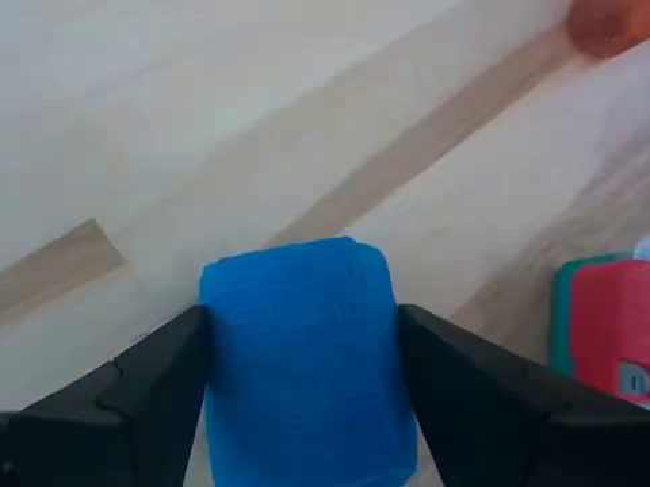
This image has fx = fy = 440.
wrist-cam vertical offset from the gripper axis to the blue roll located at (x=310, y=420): Down 0.010 m.
